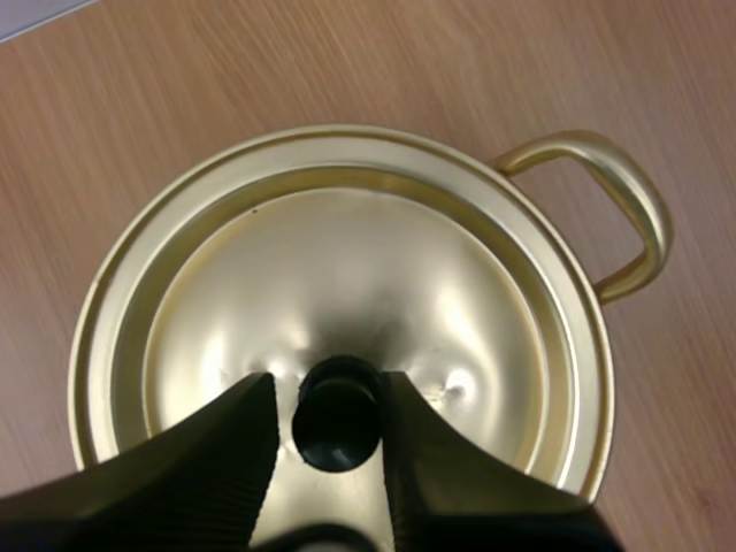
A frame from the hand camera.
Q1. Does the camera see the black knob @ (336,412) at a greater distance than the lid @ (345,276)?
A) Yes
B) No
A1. B

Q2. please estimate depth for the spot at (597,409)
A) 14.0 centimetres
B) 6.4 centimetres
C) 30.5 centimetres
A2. A

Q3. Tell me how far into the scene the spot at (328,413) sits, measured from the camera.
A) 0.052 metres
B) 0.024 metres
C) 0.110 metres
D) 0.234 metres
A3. C

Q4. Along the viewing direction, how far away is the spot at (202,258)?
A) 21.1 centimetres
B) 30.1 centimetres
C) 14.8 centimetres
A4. C

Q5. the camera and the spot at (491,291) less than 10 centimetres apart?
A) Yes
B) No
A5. B

